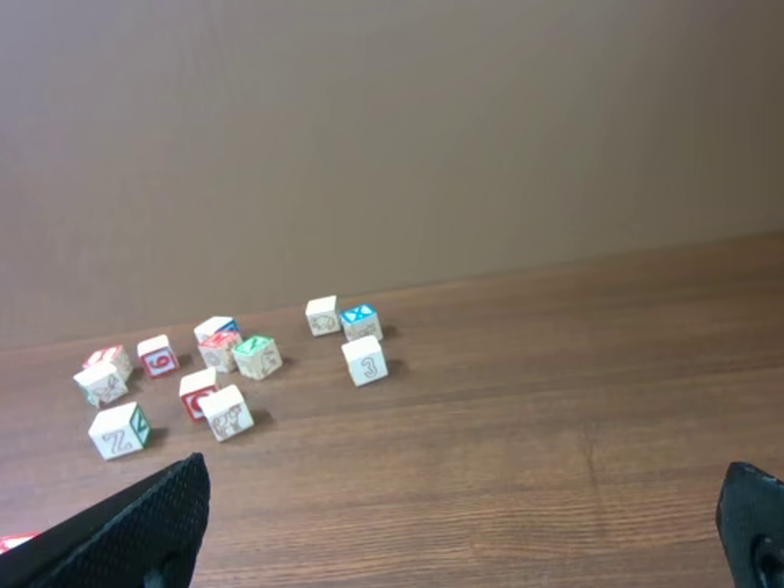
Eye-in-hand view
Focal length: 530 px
(1) Tool tip moves 0.5 m along its heading. Still short of the baseball cube seen at 118,432 afterwards? Yes or no?
Solution: No
(2) Lateral offset, tool tip to the baseball cube seen at 118,432 (m)? A rough figure will do.
Solution: Left by 0.28 m
